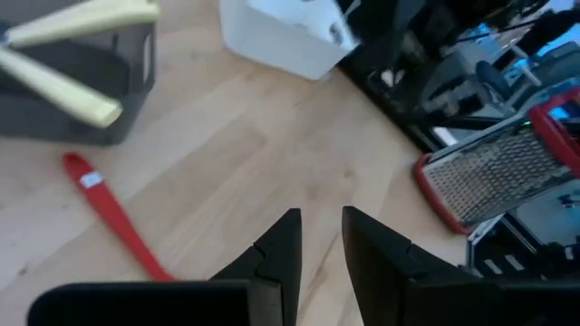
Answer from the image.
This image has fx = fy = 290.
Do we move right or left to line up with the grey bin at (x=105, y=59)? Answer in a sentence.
Compared with the jaws, the grey bin is off to the left.
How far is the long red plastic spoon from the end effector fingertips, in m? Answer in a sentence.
The long red plastic spoon is located 0.213 m from the end effector's fingertips.
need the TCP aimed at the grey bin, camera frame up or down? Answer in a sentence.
For pointing at the grey bin, the required shift in the wrist image is up.
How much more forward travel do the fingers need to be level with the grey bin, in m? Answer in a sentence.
Depth-wise, along the approach, the grey bin lies in front of the fingers by 0.228 m.
